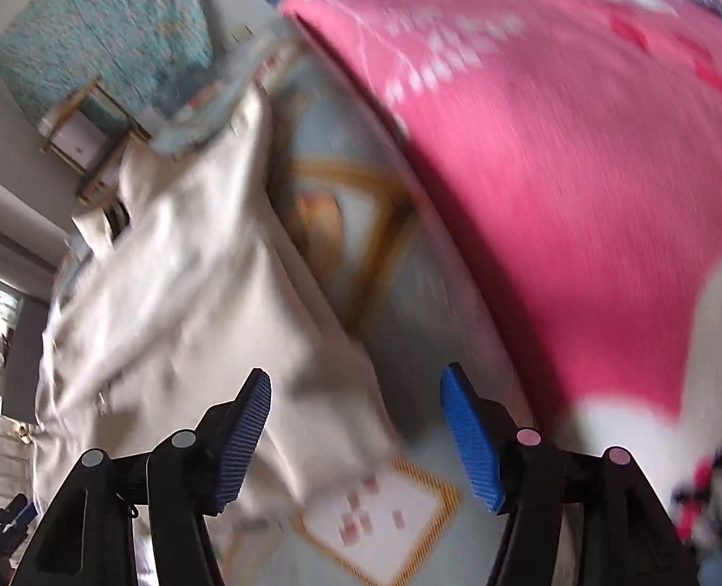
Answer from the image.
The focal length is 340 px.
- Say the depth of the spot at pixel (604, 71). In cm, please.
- Around 14.2 cm.
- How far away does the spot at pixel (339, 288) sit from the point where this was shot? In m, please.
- 0.174 m from the camera.
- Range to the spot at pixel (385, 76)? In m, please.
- Approximately 0.245 m.
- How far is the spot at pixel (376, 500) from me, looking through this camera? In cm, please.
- It's 12.5 cm away.
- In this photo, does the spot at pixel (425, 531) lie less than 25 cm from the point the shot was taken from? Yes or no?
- Yes
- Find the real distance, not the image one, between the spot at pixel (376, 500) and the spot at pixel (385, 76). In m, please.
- About 0.298 m, straight-line.
